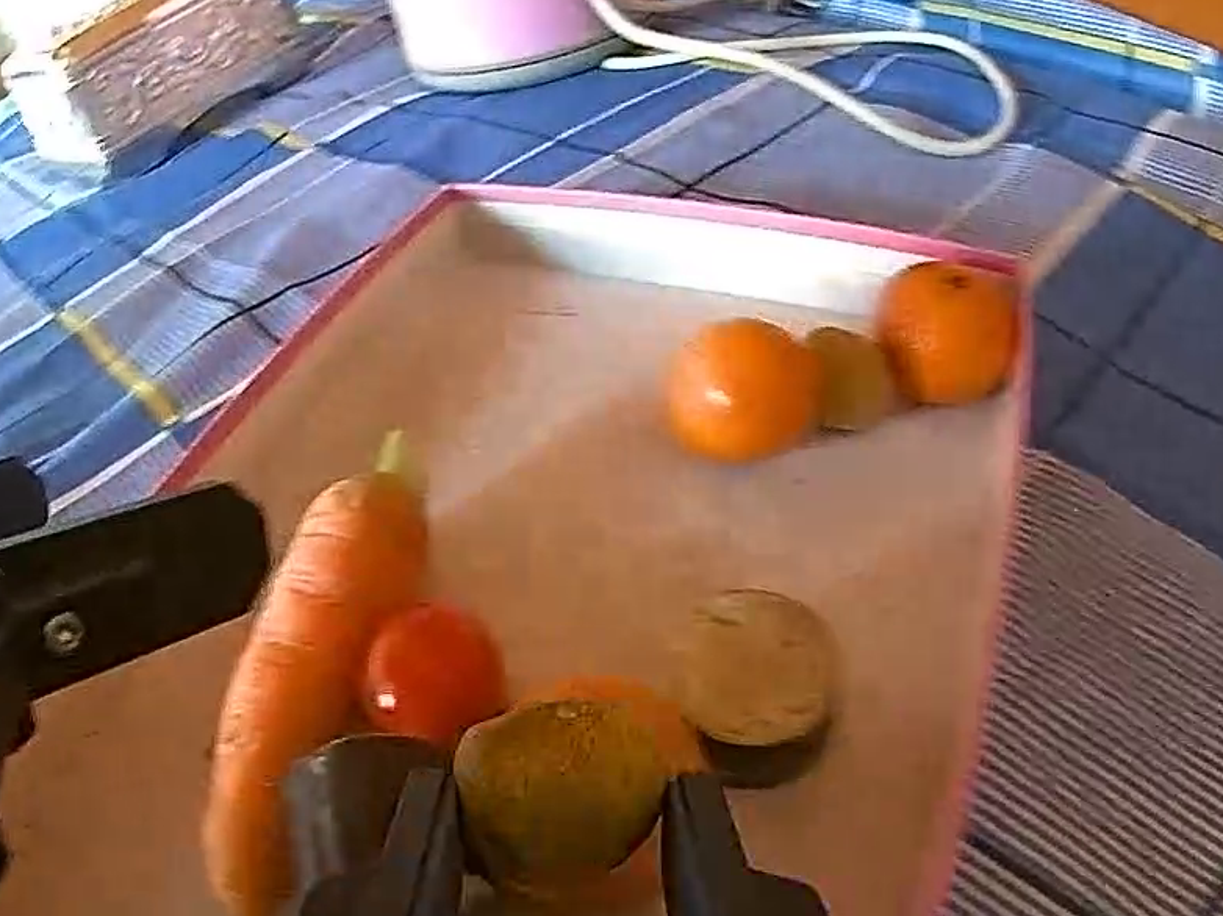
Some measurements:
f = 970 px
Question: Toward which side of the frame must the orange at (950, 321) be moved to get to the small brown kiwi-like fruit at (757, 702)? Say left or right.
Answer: left

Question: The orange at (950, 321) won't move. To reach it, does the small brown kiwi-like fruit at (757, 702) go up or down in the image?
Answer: up

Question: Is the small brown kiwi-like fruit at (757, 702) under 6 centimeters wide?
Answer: Yep

